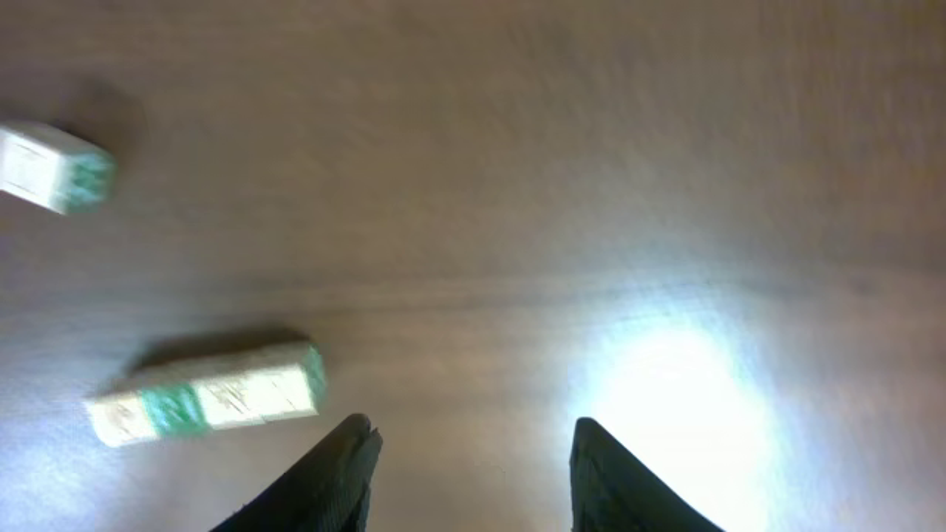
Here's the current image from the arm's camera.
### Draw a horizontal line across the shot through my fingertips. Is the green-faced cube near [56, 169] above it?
Yes.

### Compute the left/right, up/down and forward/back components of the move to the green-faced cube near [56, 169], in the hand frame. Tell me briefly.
You'd move 19.7 cm to the left, 1.8 cm up and 15.1 cm forward.

